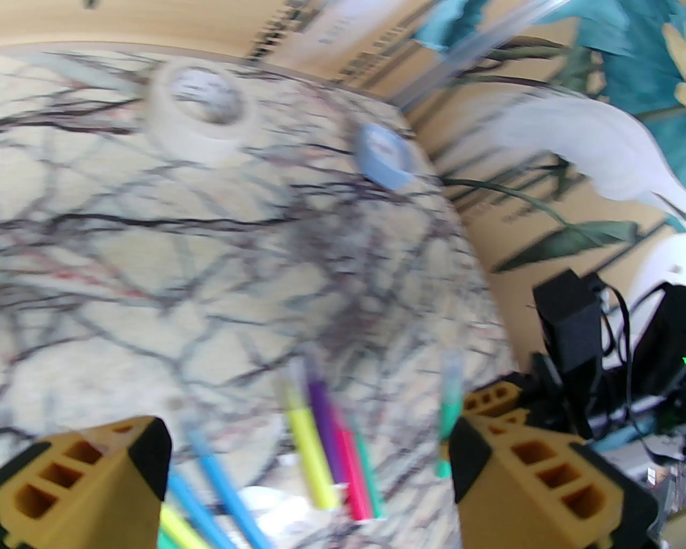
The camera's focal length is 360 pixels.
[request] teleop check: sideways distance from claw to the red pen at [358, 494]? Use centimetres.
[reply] 4.9 centimetres to the right
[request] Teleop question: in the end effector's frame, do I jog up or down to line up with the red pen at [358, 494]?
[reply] Down
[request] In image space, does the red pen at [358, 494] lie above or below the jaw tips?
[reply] Below
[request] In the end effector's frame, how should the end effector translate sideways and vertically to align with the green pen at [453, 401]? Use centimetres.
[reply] 10.2 centimetres to the right; 9.2 centimetres down
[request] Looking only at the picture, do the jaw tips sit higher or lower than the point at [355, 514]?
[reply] Higher
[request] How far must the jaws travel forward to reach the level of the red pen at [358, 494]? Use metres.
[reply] Approximately 0.077 metres
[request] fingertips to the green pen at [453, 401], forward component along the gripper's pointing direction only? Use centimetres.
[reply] Approximately 7.9 centimetres
